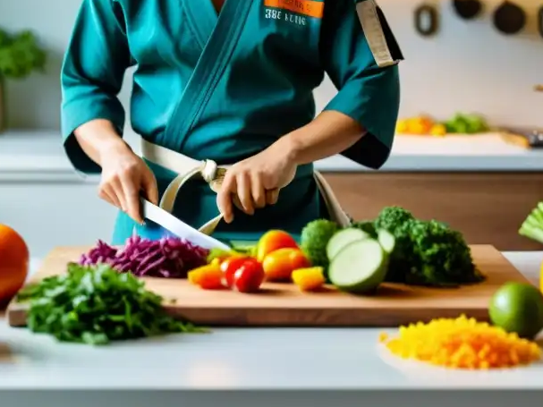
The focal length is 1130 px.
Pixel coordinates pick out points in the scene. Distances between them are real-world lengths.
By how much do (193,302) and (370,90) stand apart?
599 millimetres

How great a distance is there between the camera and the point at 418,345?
1.14m

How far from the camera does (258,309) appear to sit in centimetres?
129

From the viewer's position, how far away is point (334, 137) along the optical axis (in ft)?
5.68

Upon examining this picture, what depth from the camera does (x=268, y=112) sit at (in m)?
1.84

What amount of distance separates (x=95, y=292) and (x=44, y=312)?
0.20 feet

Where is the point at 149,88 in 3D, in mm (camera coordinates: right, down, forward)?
(-203, -192, 1874)

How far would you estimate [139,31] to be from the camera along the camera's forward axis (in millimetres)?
1823

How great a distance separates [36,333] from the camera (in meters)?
1.25

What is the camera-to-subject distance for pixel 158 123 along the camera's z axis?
186cm

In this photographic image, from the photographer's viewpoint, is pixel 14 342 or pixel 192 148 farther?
pixel 192 148

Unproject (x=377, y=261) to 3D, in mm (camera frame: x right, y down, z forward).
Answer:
(123, 67, 1312)

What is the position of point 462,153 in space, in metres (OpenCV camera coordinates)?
(0.51, -0.13, 2.99)

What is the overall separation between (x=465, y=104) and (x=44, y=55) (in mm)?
1373

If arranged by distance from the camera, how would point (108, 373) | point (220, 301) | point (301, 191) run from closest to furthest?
point (108, 373)
point (220, 301)
point (301, 191)

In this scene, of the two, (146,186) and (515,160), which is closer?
(146,186)

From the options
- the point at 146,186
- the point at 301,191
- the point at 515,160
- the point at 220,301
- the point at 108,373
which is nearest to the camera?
the point at 108,373

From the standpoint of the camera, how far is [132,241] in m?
1.48

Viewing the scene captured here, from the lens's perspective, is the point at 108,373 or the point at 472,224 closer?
the point at 108,373

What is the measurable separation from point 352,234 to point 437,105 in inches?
93.0

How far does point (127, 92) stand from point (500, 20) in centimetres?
123

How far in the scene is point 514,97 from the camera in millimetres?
3672

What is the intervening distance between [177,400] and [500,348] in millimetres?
326
